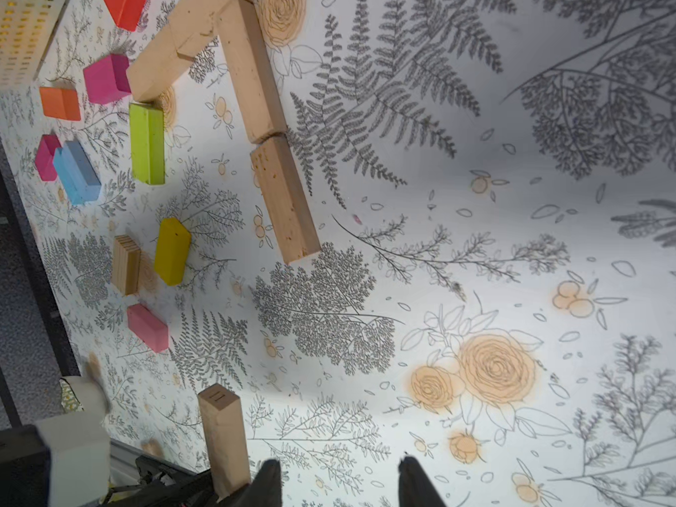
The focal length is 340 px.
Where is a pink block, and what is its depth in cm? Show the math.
Pixel: (147, 327)
Edges: (128, 307), (168, 347)
Span in pixels = √((168 - 128)² + (347 - 307)²) = 57 px
True span ≈ 6.5 cm
Distance from the camera = focal length · true span / span in pixels = 340 · 6.5 / 57 = 38.8 cm
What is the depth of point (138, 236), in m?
0.374
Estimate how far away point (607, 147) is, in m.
0.139
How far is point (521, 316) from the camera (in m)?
0.173
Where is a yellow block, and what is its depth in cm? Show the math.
Pixel: (172, 252)
Edges: (166, 284), (178, 220)
Span in pixels = √((178 - 166)² + (284 - 220)²) = 65 px
True span ≈ 6.2 cm
Distance from the camera = focal length · true span / span in pixels = 340 · 6.2 / 65 = 32.4 cm
